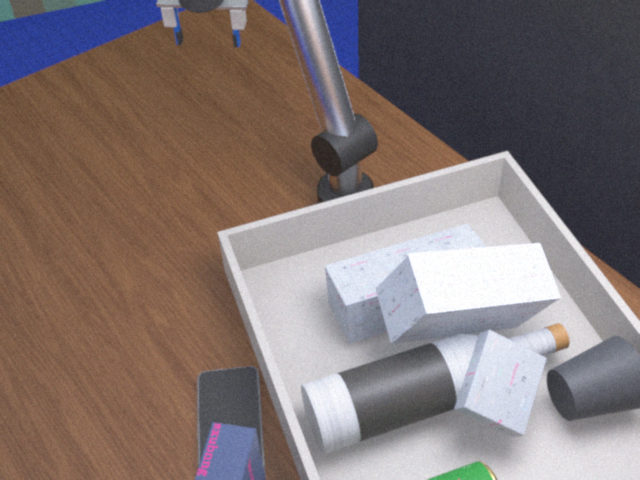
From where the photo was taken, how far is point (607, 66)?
1.29m

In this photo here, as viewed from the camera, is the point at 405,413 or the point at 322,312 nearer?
the point at 405,413

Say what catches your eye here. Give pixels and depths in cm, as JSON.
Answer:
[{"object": "box", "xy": [465, 291], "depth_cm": 84.0}, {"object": "bottle", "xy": [401, 388], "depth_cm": 85.3}]

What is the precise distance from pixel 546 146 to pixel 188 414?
87.8cm

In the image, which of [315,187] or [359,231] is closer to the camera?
[359,231]

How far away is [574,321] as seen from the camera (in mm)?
989

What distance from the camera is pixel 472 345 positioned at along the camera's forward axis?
34.65 inches

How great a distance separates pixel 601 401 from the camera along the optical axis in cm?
85.1

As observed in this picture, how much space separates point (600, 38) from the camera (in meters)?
1.27

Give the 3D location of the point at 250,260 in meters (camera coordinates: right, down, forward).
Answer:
(-0.090, 0.026, 1.055)

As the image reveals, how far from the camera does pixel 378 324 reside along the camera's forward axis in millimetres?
964

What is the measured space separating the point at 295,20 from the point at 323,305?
1.135ft

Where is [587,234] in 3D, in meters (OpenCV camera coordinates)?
(0.495, -0.010, 1.516)

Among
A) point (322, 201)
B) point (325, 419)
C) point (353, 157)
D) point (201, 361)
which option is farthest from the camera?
point (322, 201)

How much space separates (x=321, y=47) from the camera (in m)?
0.98

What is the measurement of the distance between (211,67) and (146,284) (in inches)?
18.40

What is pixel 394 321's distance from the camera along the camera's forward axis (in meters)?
0.87

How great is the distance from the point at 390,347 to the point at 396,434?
4.52 inches
